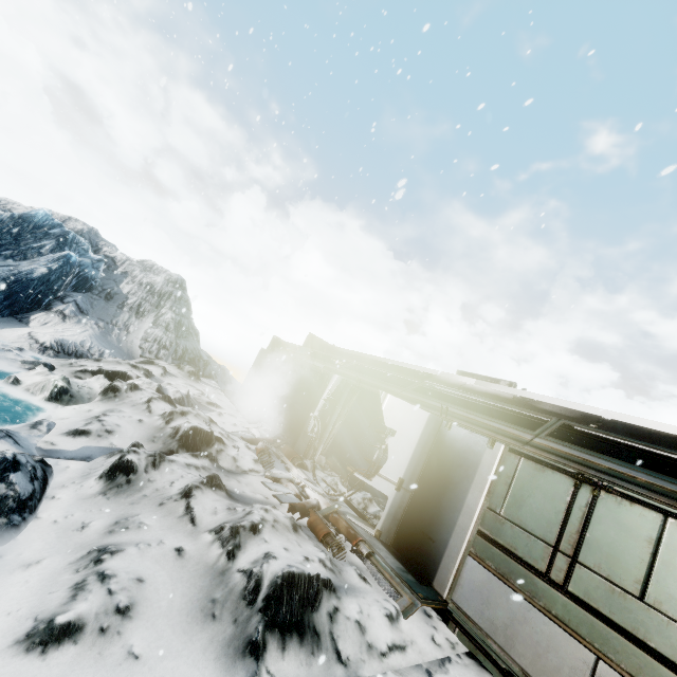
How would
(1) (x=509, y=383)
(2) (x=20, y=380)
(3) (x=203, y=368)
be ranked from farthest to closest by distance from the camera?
1. (3) (x=203, y=368)
2. (1) (x=509, y=383)
3. (2) (x=20, y=380)

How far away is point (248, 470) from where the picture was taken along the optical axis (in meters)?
8.20

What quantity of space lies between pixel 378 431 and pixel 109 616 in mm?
5098

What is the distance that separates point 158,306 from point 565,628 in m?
20.5

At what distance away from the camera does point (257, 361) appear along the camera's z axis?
17625mm

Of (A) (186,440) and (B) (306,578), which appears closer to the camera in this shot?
(B) (306,578)

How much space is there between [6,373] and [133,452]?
6.74 metres

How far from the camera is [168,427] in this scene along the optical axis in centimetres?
812

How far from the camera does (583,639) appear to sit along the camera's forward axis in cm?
399

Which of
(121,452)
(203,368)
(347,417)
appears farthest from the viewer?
(347,417)

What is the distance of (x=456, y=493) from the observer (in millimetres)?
6172

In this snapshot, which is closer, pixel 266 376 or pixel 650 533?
pixel 650 533

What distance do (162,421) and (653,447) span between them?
972 centimetres

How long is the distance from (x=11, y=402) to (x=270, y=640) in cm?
855

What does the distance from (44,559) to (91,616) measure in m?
1.25

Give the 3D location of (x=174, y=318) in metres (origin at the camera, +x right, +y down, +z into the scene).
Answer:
(-9.28, -1.10, 19.09)

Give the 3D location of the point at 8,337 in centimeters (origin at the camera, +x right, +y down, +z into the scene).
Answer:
(-1152, -2, 1184)

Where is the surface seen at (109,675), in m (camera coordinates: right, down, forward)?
(-2.02, 2.97, 2.98)

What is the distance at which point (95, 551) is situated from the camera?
13.4 feet

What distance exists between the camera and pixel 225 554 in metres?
4.37

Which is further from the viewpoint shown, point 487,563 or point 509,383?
point 509,383

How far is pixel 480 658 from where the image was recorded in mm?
4652

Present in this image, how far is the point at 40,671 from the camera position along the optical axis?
9.35 feet
